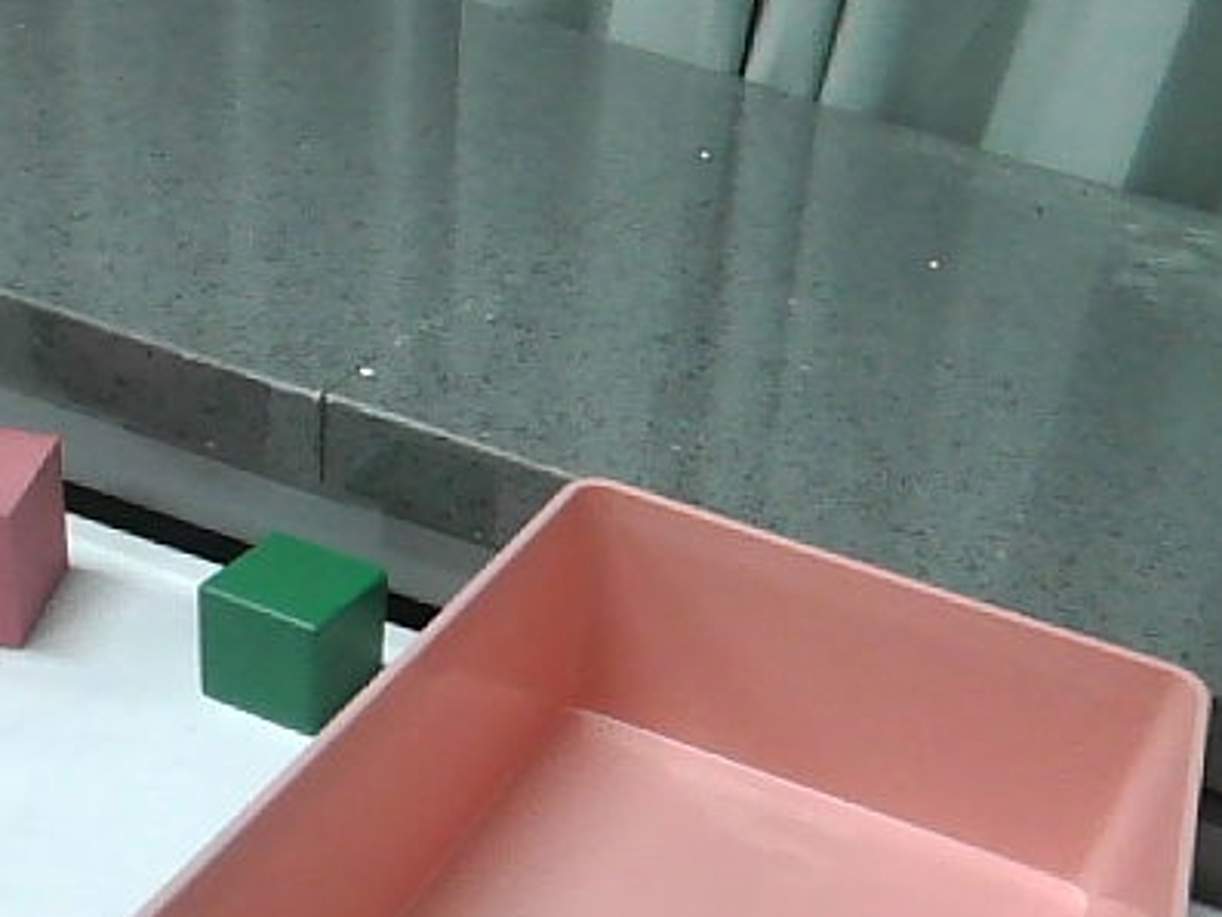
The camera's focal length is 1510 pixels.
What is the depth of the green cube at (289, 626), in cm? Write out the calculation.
Actual span ≈ 6.7 cm
Endpoints: (261, 715), (316, 545)
Span in pixels = √((316 − 261)² + (715 − 545)²) = 179 px
Depth = focal length × actual span ÷ span in pixels = 1510 × 6.7 ÷ 179 = 56.5 cm
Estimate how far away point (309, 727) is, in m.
0.57
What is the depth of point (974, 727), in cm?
55.4
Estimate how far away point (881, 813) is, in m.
0.58
